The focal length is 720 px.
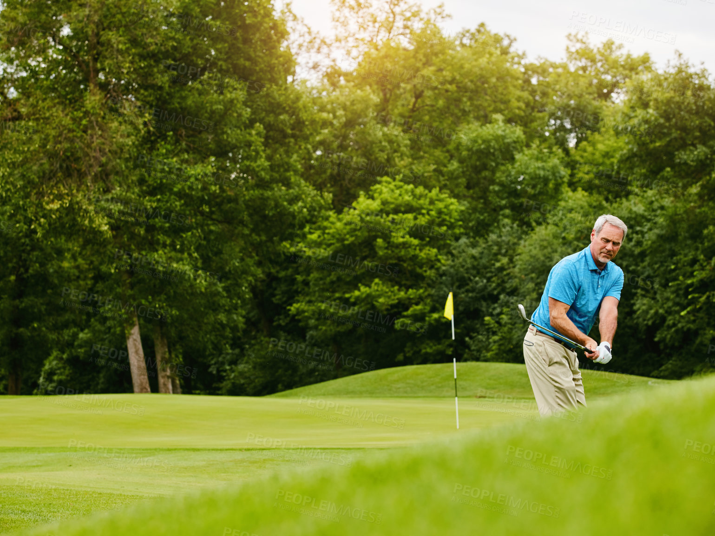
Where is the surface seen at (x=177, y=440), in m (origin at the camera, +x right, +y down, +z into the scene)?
(-3.06, 2.93, 12.21)

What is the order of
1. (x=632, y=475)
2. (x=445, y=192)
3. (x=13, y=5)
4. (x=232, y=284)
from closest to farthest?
1. (x=632, y=475)
2. (x=13, y=5)
3. (x=232, y=284)
4. (x=445, y=192)

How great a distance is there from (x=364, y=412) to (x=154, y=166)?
1282 centimetres

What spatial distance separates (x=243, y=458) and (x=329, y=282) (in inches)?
1078

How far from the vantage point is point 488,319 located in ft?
108

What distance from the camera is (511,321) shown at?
32.1m

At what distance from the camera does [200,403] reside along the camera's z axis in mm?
17444

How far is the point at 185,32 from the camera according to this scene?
27.0 m

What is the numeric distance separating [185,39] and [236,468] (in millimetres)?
20896

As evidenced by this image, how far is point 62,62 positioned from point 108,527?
82.8ft

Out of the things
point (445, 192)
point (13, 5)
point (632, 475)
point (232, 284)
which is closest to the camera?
point (632, 475)

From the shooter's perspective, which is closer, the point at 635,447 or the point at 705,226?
the point at 635,447

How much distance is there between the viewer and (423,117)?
44692 mm

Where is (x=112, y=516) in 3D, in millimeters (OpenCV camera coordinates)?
(-953, 966, 2789)

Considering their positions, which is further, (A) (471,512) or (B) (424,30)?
(B) (424,30)

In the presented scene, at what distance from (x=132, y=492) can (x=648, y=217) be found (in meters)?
28.3

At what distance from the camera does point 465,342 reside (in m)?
36.5

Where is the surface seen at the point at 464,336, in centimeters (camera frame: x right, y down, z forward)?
(538, 342, 3630)

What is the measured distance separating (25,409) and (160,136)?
13689mm

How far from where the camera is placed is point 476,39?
155 ft

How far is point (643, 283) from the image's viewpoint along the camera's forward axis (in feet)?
95.6

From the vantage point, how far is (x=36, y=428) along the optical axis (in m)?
13.5

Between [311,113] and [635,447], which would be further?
[311,113]
